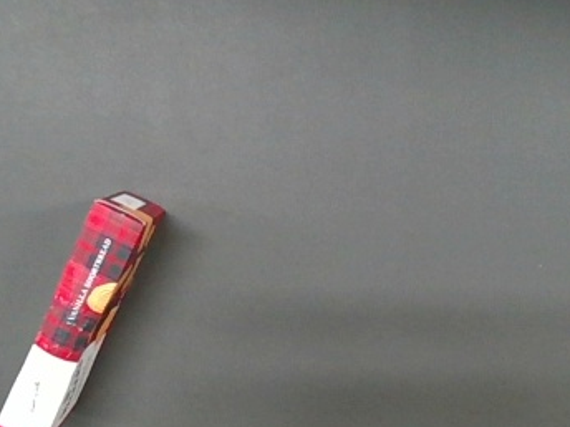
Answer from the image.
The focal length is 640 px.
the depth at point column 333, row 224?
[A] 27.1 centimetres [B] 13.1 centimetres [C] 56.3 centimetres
[C] 56.3 centimetres
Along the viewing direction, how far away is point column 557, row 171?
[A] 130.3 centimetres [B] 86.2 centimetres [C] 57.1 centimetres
[C] 57.1 centimetres
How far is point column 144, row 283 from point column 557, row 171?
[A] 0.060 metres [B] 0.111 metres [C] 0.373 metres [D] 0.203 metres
[C] 0.373 metres
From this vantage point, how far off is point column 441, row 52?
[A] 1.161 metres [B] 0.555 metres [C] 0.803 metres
[B] 0.555 metres
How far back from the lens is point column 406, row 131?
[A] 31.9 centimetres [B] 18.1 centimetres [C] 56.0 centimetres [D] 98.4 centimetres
[C] 56.0 centimetres
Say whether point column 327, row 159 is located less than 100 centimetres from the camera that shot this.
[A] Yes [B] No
[A] Yes
